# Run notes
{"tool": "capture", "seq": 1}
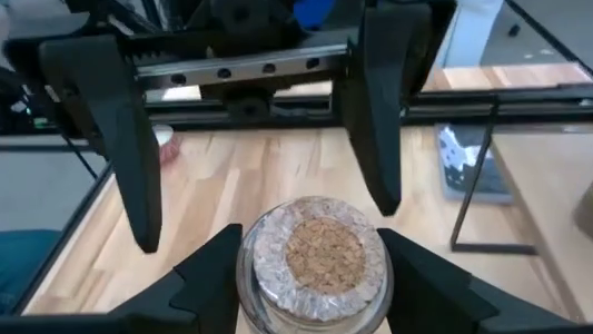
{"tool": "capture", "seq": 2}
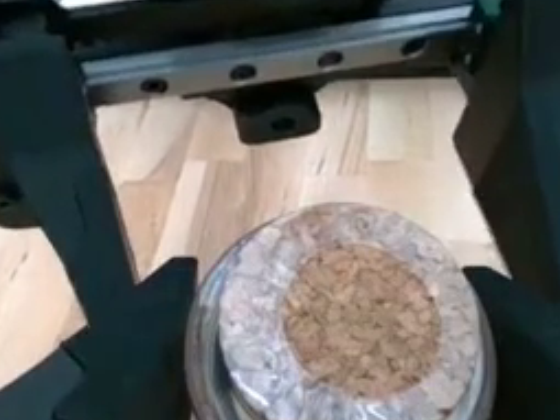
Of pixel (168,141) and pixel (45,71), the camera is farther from pixel (168,141).
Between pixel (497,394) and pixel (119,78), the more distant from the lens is pixel (119,78).
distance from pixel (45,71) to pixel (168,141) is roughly 16.3 inches
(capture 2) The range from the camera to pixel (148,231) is 18.6 inches.
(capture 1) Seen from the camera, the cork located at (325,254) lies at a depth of 3.2 inches.
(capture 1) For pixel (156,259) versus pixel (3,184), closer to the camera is pixel (156,259).
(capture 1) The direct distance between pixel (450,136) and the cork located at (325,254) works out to 20.0 inches.
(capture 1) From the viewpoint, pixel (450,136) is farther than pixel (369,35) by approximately 15.6 inches.
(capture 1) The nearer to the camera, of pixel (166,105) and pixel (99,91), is pixel (99,91).
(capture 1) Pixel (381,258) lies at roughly 3.2 inches from the camera.
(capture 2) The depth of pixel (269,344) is 3.2 inches.
